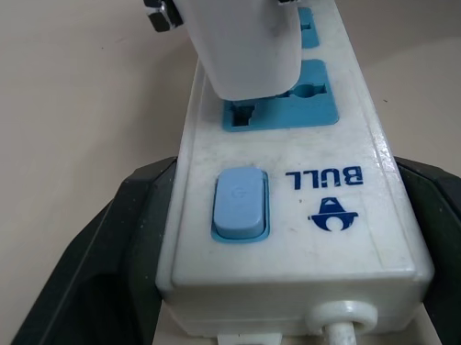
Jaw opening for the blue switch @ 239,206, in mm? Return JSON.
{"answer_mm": 12}

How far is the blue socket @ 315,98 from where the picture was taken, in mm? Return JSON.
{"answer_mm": 108}

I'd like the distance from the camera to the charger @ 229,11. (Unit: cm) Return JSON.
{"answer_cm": 7.1}

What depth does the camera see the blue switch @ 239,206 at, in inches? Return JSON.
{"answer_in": 3.2}

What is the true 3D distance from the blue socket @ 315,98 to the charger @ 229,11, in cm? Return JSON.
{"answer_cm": 4.6}

